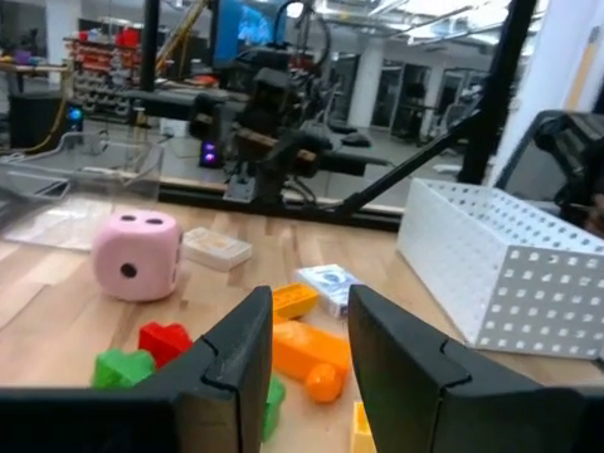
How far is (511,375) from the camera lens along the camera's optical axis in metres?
0.062

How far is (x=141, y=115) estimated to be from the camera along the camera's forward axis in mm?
1230

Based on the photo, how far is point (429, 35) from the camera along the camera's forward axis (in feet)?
14.878

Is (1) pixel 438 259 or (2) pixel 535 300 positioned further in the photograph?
(1) pixel 438 259

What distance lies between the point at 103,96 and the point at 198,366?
201.36 inches

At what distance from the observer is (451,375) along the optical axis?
0.203ft

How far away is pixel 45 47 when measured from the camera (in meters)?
4.191

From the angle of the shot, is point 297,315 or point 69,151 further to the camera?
point 69,151

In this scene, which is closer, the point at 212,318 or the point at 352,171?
the point at 212,318

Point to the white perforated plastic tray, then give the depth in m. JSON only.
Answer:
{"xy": [516, 262], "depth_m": 0.406}

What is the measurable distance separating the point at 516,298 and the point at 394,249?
28.1 centimetres

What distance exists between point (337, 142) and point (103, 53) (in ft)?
13.326

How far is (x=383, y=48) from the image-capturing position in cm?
454.9

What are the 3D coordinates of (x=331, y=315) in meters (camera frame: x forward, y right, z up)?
(0.458, 0.032, -0.099)

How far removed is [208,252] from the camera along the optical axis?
0.526 meters

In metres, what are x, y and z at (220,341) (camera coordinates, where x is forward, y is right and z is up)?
(0.072, -0.015, -0.021)

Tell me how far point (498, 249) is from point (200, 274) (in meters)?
0.334

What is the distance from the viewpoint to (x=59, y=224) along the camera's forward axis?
499 millimetres
